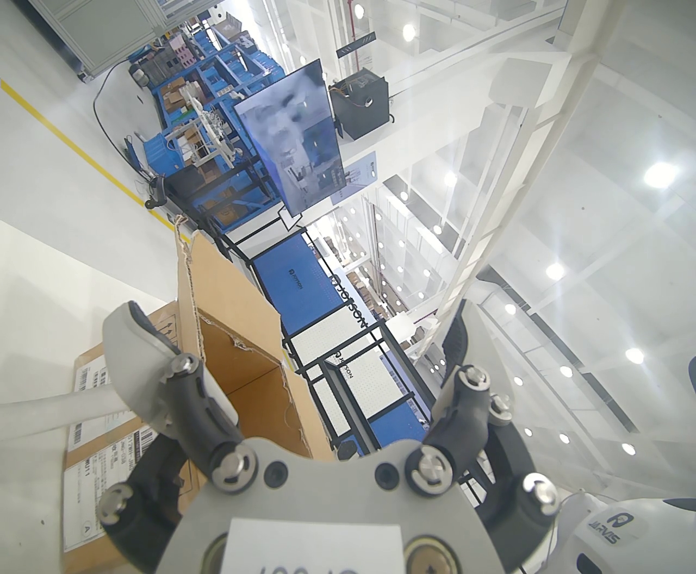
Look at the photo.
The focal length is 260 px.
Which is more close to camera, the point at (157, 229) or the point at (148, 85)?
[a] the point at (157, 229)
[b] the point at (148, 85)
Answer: a
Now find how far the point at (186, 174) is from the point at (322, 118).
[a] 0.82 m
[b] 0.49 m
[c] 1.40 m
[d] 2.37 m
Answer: c
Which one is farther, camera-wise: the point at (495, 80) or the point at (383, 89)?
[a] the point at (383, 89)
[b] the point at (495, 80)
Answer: b
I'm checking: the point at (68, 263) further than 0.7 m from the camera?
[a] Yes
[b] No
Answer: b
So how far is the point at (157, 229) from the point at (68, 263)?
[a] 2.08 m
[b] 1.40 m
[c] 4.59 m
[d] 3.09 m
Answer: a
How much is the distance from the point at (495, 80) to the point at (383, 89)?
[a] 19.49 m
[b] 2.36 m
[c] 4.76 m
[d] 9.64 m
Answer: b
